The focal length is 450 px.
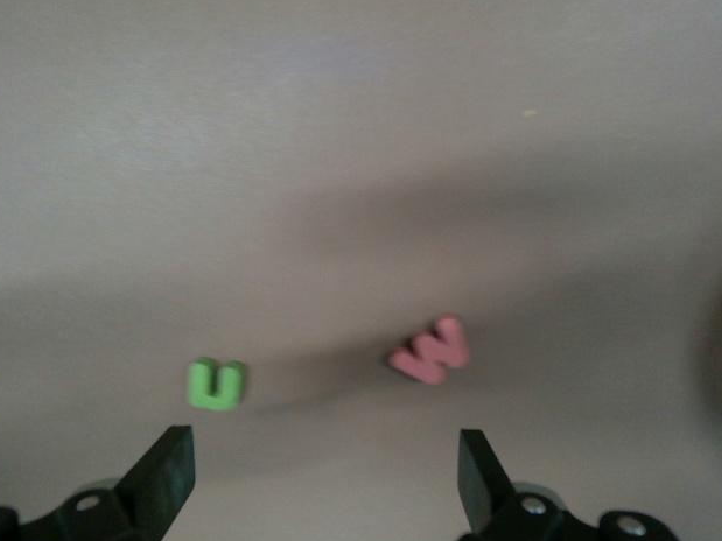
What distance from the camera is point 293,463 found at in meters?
0.24

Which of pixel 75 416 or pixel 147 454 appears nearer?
pixel 147 454

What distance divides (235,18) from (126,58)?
50 millimetres

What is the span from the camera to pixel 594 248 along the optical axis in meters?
0.21

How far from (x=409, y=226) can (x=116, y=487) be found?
148 mm

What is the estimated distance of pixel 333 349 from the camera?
0.22m

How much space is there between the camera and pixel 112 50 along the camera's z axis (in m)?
0.19

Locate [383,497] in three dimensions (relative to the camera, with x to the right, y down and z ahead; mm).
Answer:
(12, 123, 242)

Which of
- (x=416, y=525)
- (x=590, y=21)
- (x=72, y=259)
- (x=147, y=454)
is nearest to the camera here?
(x=147, y=454)

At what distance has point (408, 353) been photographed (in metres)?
0.22

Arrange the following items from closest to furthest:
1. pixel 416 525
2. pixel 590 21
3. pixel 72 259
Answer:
pixel 590 21 < pixel 72 259 < pixel 416 525

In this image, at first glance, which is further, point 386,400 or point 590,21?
point 386,400

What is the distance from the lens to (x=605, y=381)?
22.5 cm

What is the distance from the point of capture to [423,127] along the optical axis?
0.20 m

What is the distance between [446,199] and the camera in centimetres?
20.5

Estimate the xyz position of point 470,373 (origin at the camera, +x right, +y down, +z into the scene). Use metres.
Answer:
(0.055, 0.052, 0.225)

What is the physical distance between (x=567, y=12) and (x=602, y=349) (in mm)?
154

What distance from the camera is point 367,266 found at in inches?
8.35

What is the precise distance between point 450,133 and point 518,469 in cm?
17.6

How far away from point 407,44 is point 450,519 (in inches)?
9.46

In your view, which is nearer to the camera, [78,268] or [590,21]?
[590,21]

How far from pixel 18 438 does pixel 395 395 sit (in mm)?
200

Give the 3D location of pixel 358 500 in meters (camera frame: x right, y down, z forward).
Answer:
(-0.001, 0.125, 0.242)
